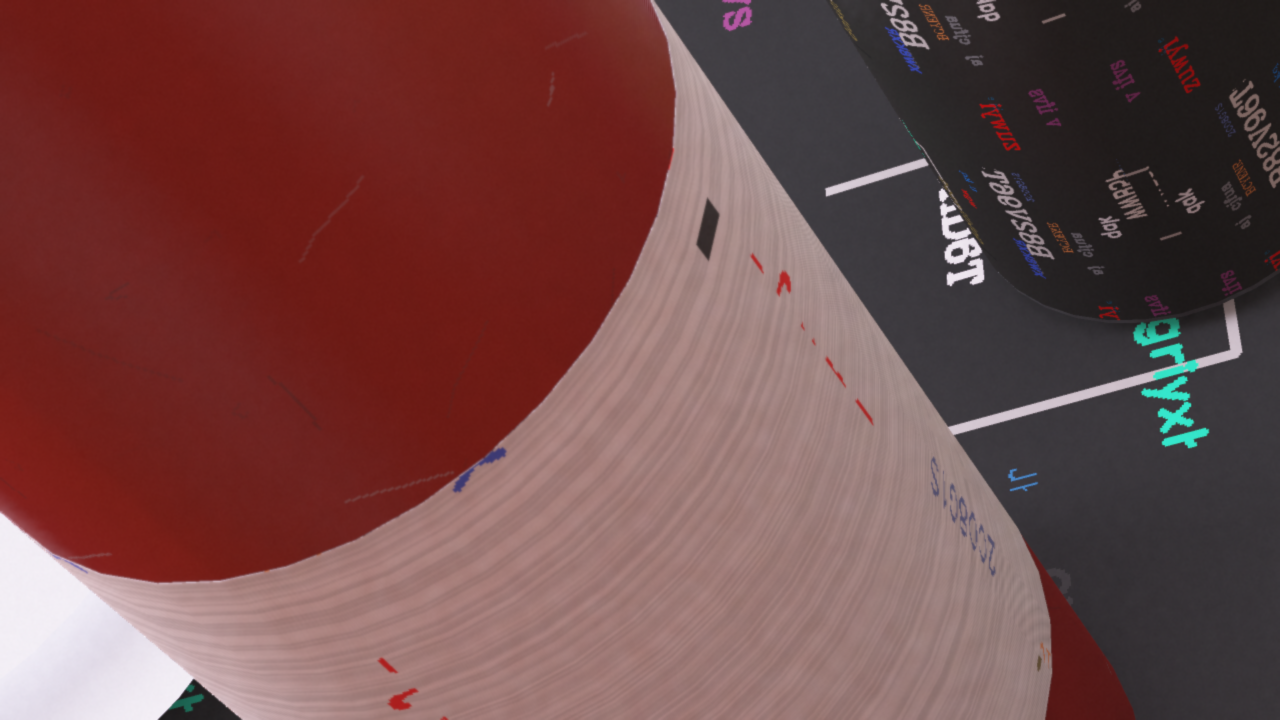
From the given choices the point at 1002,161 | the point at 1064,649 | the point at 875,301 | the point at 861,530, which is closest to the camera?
the point at 861,530

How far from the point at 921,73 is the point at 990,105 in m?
0.010

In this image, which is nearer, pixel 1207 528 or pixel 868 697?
pixel 868 697

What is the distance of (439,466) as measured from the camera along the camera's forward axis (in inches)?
11.59

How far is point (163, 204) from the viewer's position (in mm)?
261

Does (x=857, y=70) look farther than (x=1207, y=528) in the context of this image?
Yes

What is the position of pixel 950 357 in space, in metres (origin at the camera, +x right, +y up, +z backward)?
(0.049, 0.000, -0.478)

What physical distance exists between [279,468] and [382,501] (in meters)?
0.012

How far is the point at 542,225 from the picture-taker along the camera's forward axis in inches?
11.36

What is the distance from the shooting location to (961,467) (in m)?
0.378

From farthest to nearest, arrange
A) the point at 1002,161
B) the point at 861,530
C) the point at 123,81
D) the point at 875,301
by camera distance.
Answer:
the point at 875,301, the point at 1002,161, the point at 861,530, the point at 123,81

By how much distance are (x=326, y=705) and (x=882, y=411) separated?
2.89 inches

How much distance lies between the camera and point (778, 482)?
0.328 metres

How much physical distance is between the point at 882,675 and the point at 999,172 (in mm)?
107

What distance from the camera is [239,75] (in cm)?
25.7

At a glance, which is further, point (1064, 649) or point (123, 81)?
point (1064, 649)

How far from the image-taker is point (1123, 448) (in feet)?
1.492

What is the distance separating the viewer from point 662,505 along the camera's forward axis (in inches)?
12.39

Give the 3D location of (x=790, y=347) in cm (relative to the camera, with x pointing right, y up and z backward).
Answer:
(1.6, 0.1, -32.9)

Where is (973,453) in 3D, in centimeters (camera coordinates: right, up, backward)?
(5.1, -1.4, -46.6)

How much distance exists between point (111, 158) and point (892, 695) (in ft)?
0.447

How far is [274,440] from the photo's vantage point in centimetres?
28.5

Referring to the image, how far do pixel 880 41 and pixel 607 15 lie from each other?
0.128 meters
